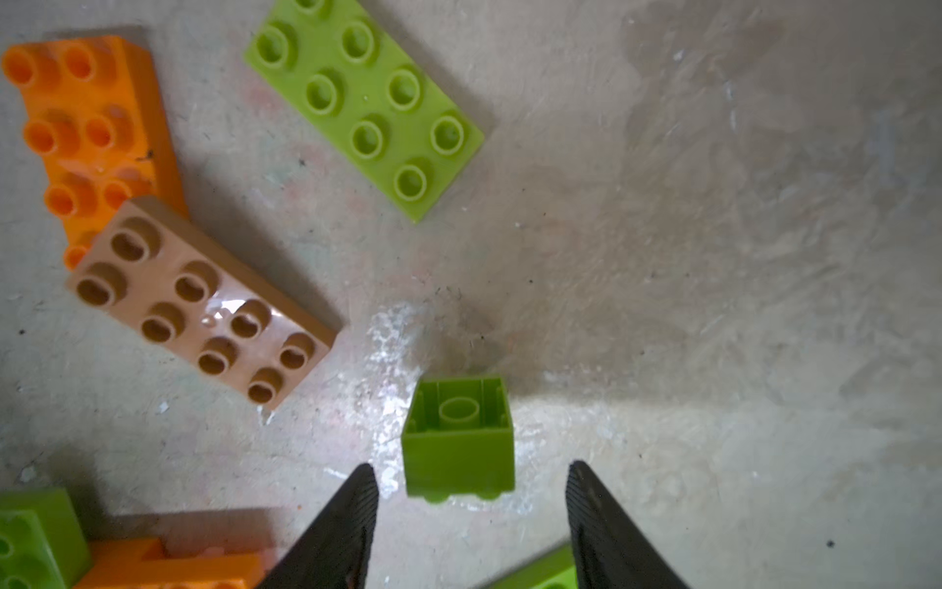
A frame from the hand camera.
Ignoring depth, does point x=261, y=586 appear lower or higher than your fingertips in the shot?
Lower.

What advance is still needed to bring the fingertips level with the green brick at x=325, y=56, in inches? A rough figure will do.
2

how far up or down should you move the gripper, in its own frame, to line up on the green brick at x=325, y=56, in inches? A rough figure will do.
up by 4

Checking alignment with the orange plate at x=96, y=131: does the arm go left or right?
left

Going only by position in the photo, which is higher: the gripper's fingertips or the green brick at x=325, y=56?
The green brick at x=325, y=56.

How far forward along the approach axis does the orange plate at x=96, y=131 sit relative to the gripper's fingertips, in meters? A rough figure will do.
0.04

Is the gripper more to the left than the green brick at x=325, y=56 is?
Nope.

